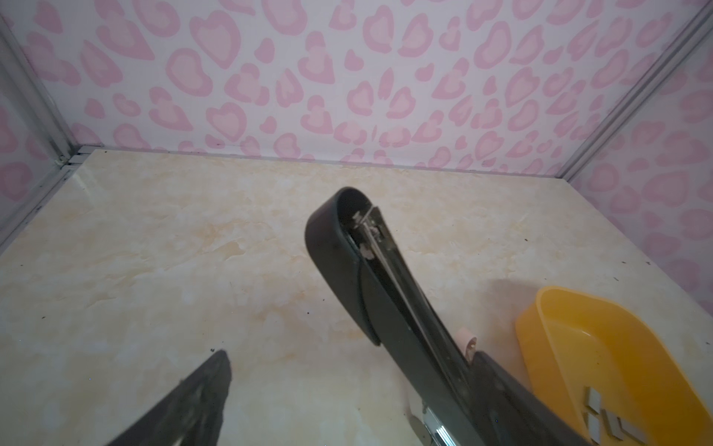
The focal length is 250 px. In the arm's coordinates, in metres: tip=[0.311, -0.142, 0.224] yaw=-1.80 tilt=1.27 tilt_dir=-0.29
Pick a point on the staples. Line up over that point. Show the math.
Staples: at (595, 399)
Going straight down, the gripper lands at: (304, 445)
Offset right in the image ≈ 0.357 m
Offset up in the image ≈ 0.042 m
Image right, in the arm's axes = (cos(yaw), sin(yaw)) = (cos(-1.80), sin(-1.80)) = (-0.227, -0.974)
Image up, in the arm's axes = (-sin(yaw), cos(yaw)) = (0.974, -0.227)
Move = offset right × image right + offset up × image up = 0.357 × (-0.227, -0.974) + 0.042 × (0.974, -0.227) = (-0.040, -0.357) m
New position = tip + move = (0.311, -0.142) + (-0.040, -0.357) = (0.271, -0.499) m
Distance to move = √((-0.040)² + (-0.357)²) = 0.359 m
Lined up before the move (within 0.02 m)? 0.359 ≥ 0.02, so no
